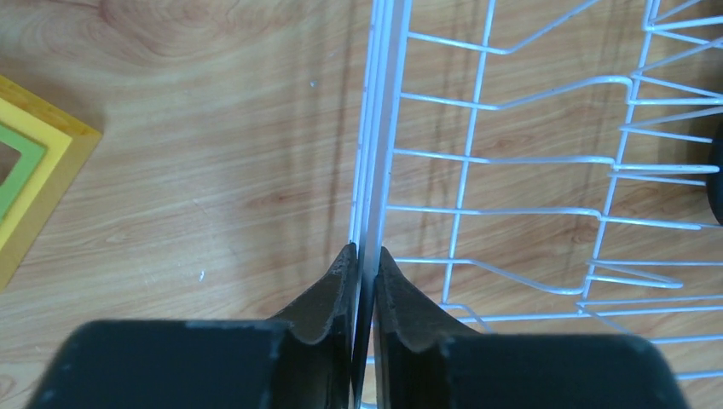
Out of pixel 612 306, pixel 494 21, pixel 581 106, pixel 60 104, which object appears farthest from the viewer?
pixel 612 306

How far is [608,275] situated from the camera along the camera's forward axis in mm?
291

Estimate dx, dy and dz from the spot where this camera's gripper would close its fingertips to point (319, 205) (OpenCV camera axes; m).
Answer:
(-0.027, -0.019, 0.068)

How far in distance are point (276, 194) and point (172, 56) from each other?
0.281 feet

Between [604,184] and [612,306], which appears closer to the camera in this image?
[604,184]

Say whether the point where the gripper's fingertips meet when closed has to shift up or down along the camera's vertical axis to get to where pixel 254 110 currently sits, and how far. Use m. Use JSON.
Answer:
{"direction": "up", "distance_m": 0.069}

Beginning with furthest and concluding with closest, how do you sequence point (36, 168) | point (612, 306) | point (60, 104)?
point (612, 306) → point (60, 104) → point (36, 168)

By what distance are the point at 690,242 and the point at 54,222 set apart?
1.471ft

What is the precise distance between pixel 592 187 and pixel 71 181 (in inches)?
12.70

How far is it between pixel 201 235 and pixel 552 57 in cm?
23.9

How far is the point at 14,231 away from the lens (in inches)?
6.13

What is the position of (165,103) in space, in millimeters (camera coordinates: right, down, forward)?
(-102, -53, 184)

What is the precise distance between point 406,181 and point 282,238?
0.08 m

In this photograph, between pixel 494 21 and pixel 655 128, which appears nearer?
pixel 494 21

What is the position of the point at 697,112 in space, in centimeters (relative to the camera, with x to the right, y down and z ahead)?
(24.3, -7.1, 26.8)

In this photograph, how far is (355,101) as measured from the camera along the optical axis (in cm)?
20.8

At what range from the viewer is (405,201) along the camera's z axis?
23.1 cm

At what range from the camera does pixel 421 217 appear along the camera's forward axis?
23.7cm

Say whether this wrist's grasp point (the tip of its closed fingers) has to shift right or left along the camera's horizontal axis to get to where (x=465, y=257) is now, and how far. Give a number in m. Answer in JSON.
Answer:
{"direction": "right", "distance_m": 0.069}

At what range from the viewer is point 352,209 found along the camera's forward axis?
21.5 centimetres

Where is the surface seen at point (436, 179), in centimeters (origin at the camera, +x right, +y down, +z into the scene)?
(4.3, -1.8, 23.3)

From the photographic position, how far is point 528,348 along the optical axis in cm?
3.3

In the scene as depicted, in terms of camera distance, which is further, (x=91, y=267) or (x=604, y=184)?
(x=604, y=184)

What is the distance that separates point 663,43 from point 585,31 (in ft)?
0.22

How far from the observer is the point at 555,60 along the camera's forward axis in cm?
23.4

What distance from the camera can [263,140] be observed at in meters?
0.20

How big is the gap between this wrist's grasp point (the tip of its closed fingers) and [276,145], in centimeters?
8.9
